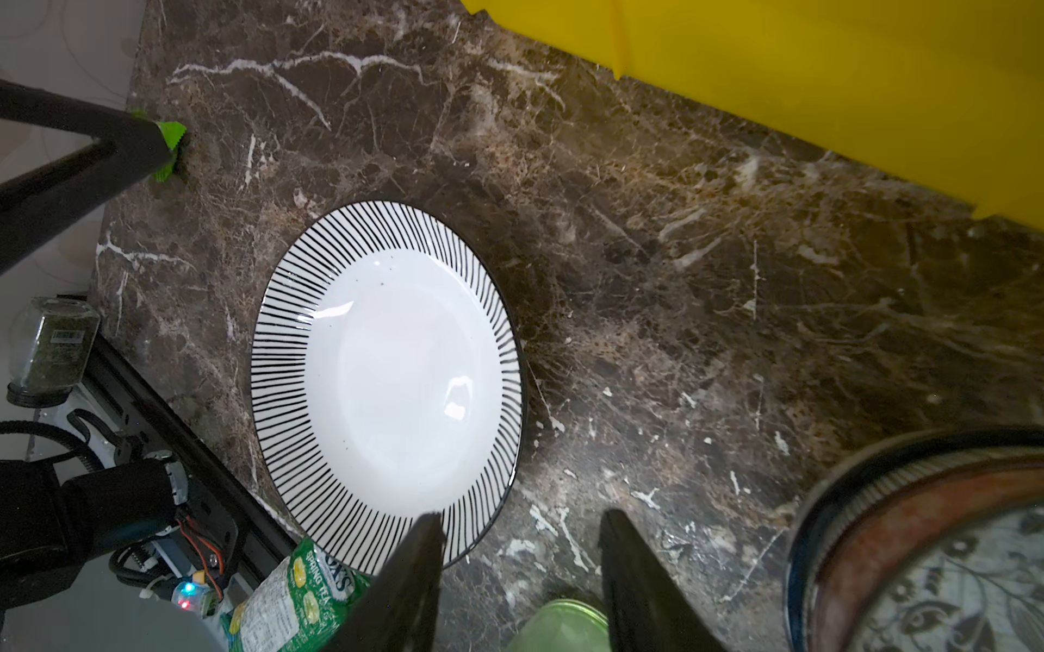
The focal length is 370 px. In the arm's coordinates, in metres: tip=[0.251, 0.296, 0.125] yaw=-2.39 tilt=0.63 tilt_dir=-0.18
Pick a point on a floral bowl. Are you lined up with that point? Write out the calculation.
Floral bowl: at (931, 553)
Where the gripper would land if lowered straight down: (601, 428)
Error right in the image: about 0.088 m
Error up in the image: about 0.004 m
Image right, in the arm's axes = (cos(yaw), sin(yaw)) = (cos(-2.39), sin(-2.39)) = (-0.731, -0.683)
Image up, in the arm's axes = (-sin(yaw), cos(yaw)) = (0.683, -0.731)
Move = error right * image right + error up * image up = 0.088 * (-0.731, -0.683) + 0.004 * (0.683, -0.731) = (-0.062, -0.063) m
New position = tip + move = (0.251, 0.296) + (-0.062, -0.063) = (0.189, 0.233) m
Length of the move = sqrt((-0.062)^2 + (-0.063)^2) = 0.088 m
Lined up (within 0.02 m)? 0.088 >= 0.02, so no
